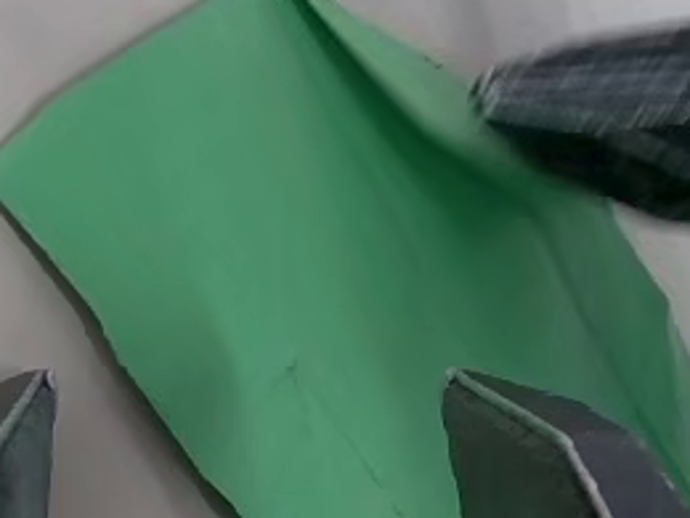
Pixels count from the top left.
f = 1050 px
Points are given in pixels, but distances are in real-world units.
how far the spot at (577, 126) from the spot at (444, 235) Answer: 2.7 cm
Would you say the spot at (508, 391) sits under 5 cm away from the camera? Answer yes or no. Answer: no
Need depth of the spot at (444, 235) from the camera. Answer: 18.4 cm
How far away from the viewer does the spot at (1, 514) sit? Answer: 6.9 cm
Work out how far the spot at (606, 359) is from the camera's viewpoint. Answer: 21.9 cm
